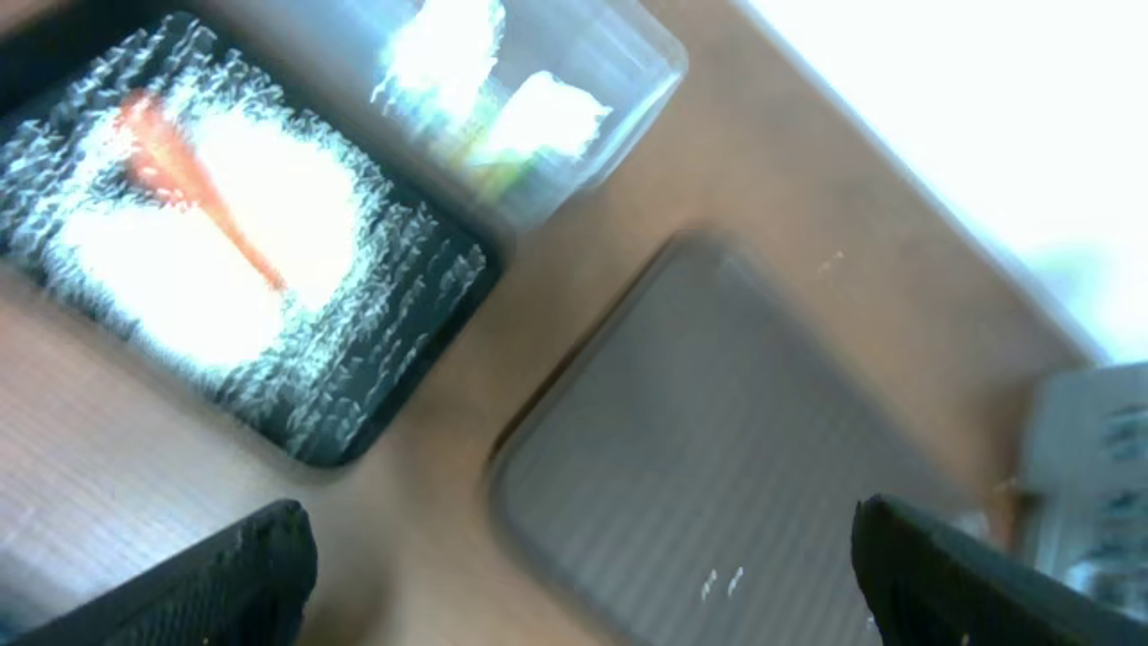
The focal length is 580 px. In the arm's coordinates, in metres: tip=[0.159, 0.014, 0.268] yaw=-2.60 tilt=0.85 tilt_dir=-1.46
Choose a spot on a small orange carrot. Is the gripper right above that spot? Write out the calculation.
Small orange carrot: pixel (169, 171)
Where the gripper would land: (367, 506)
Offset right in the picture ≈ -0.130 m
Offset up in the picture ≈ 0.185 m
Picture right, in the arm's axes = (cos(yaw), sin(yaw)) = (cos(-2.60), sin(-2.60)) = (-0.857, -0.516)
Picture up, in the arm's axes = (-sin(yaw), cos(yaw)) = (0.516, -0.857)
Move = offset right × picture right + offset up × picture up = -0.130 × (-0.857, -0.516) + 0.185 × (0.516, -0.857) = (0.207, -0.091) m
New position = tip + move = (0.159, 0.014) + (0.207, -0.091) = (0.366, -0.077) m
Distance to move = √(0.207² + (-0.091)²) = 0.226 m
Lined up (within 0.02 m)? 0.226 ≥ 0.02, so no
